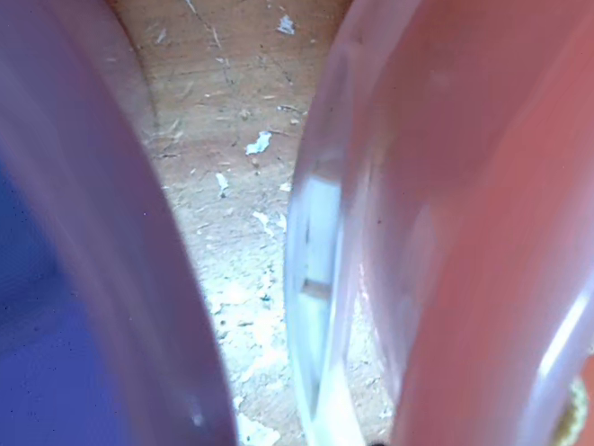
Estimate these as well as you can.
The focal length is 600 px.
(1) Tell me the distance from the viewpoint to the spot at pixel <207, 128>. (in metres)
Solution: The depth of the spot at pixel <207, 128> is 0.240 meters.
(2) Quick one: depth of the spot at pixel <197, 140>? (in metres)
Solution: The spot at pixel <197, 140> sits 0.241 meters from the camera.
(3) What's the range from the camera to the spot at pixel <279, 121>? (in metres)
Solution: Seen from the camera, the spot at pixel <279, 121> lies at a depth of 0.242 meters.
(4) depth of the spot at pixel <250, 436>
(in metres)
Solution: The depth of the spot at pixel <250, 436> is 0.291 meters.
